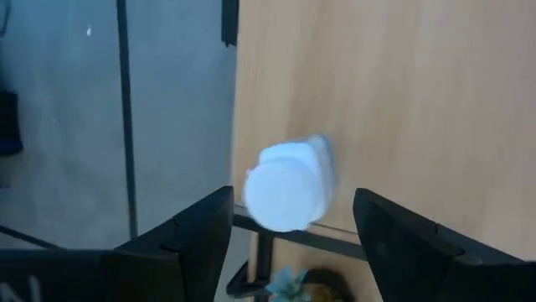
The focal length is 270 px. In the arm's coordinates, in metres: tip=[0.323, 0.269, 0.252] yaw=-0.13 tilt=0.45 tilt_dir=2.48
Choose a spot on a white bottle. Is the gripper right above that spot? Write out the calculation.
White bottle: at (286, 184)
Where the gripper would land: (315, 182)
Gap right in the image: about -0.014 m
Gap up in the image: about -0.001 m
Image right, in the arm's axes = (cos(yaw), sin(yaw)) = (cos(-0.13), sin(-0.13)) = (0.992, -0.130)
Image up, in the arm's axes = (-sin(yaw), cos(yaw)) = (0.130, 0.992)
Move = gap right * image right + gap up * image up = -0.014 * (0.992, -0.130) + (-0.001) * (0.130, 0.992) = (-0.014, 0.001) m
Goal = tip + move = (0.323, 0.269) + (-0.014, 0.001) = (0.309, 0.270) m
Distance to move = sqrt((-0.014)^2 + 0.001^2) = 0.014 m
Lined up (within 0.02 m)? 0.014 < 0.02, so yes
